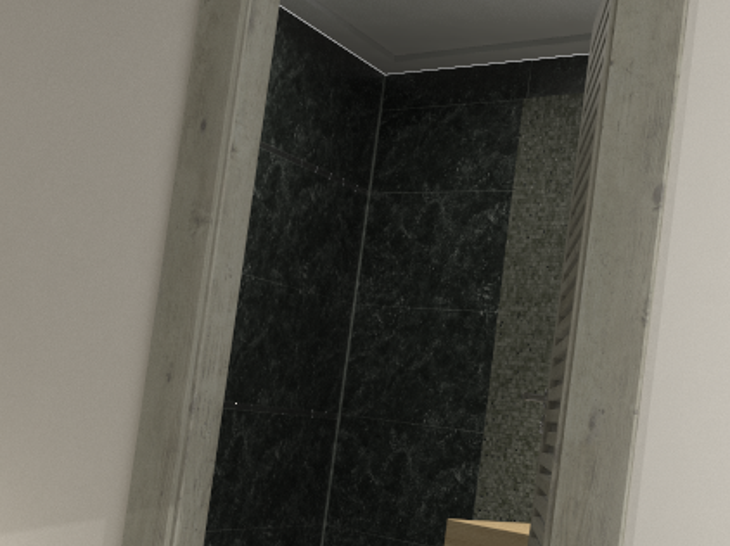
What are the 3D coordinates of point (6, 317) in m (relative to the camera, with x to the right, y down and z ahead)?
(-1.04, 0.13, 4.69)

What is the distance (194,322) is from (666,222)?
1.40m

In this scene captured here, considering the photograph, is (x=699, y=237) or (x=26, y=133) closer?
(x=699, y=237)

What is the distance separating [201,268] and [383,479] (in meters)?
3.20

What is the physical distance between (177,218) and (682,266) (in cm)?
152

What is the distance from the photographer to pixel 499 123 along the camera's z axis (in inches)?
277

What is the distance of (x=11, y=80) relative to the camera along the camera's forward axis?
4.82 metres

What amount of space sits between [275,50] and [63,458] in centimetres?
274

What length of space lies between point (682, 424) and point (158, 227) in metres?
1.68

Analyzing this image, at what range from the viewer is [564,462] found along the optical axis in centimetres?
358

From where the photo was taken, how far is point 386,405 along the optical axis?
24.1ft

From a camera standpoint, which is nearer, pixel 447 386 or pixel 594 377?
pixel 594 377

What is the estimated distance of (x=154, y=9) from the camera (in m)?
4.54

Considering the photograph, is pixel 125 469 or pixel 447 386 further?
pixel 447 386

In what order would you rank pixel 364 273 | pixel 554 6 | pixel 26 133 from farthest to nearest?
pixel 364 273, pixel 554 6, pixel 26 133

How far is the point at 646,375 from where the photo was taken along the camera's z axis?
351 centimetres

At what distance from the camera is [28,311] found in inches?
183

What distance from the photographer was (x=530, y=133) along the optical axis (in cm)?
687

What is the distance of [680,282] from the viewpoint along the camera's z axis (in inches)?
138

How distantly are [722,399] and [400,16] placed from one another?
361 cm

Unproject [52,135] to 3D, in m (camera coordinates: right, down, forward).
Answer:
(-0.90, -0.40, 4.69)

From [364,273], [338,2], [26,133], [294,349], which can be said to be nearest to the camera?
[26,133]

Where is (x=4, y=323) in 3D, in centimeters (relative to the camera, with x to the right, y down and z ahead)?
(-104, 15, 468)
